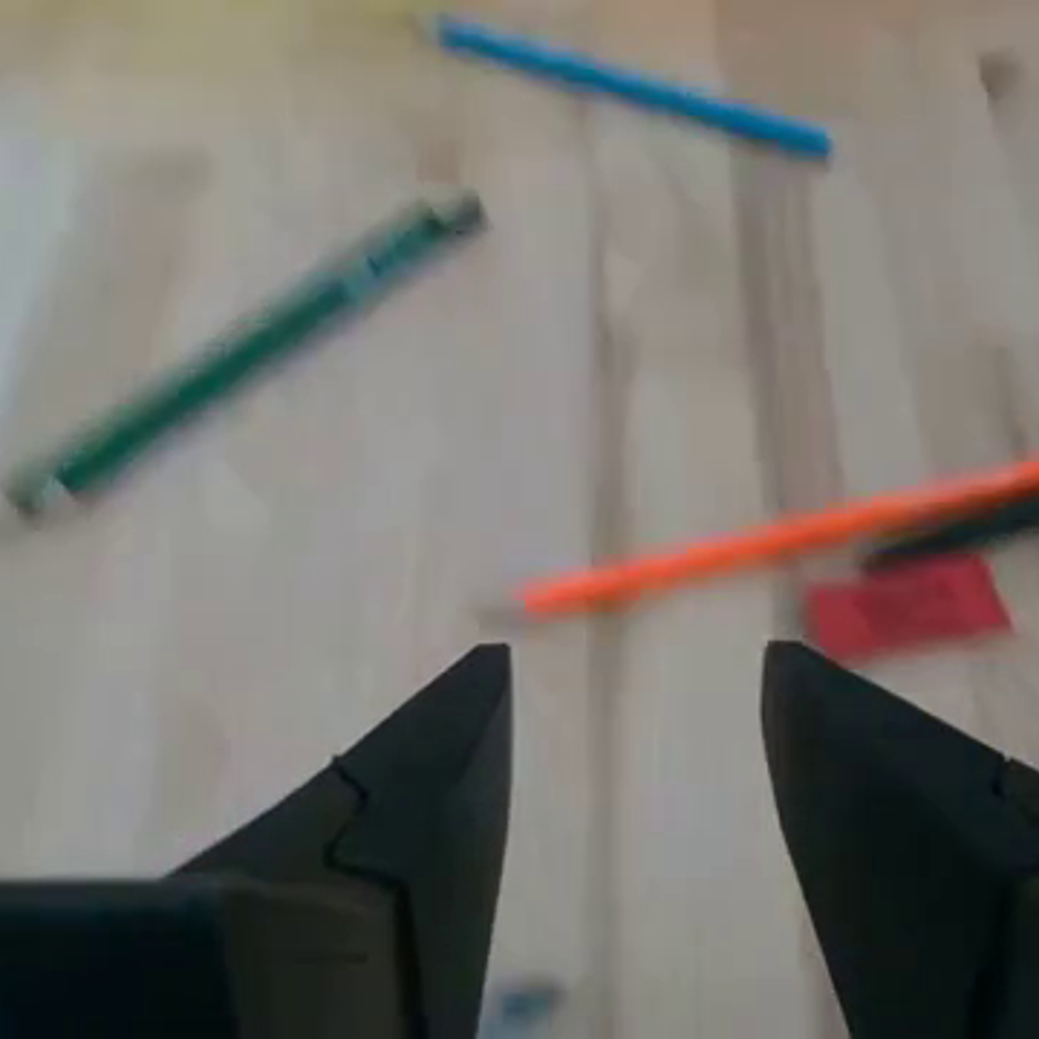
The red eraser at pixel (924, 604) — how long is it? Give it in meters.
0.050
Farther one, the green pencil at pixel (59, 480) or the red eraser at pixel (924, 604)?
green pencil
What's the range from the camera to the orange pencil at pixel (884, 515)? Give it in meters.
0.252
